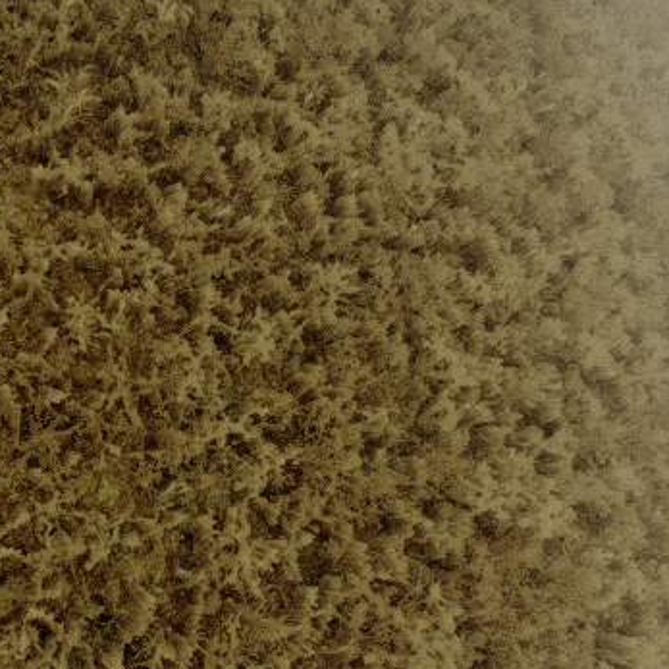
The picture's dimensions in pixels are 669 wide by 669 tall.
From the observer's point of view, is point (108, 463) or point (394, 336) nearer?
point (108, 463)

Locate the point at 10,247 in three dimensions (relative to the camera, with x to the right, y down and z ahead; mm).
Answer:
(-2403, -642, 4255)

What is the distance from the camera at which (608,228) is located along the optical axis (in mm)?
9391

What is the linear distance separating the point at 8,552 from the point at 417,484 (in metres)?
3.59

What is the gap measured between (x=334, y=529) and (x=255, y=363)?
161cm

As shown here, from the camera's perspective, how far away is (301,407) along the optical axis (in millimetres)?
5801

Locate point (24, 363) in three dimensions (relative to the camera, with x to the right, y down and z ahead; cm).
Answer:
(-230, 21, 436)

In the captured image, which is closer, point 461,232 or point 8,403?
point 8,403

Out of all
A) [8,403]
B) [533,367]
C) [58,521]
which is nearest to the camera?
[8,403]

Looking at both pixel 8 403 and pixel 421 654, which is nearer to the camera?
pixel 8 403

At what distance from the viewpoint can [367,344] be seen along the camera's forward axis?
21.4 ft

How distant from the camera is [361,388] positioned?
6181 millimetres

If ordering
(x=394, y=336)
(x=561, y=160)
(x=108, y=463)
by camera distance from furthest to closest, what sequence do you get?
(x=561, y=160)
(x=394, y=336)
(x=108, y=463)

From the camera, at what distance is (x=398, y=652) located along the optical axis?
5.86 metres

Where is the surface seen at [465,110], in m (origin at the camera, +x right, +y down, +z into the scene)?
(1.66, -2.93, 7.97)

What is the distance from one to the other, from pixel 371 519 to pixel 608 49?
9.59 metres

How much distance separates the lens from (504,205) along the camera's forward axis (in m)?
7.79

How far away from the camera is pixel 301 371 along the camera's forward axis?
5811mm

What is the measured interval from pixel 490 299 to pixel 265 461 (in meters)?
3.32

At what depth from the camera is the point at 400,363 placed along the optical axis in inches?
249

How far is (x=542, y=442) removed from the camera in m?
7.14

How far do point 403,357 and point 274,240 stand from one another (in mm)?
1754

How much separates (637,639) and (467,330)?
3644 mm
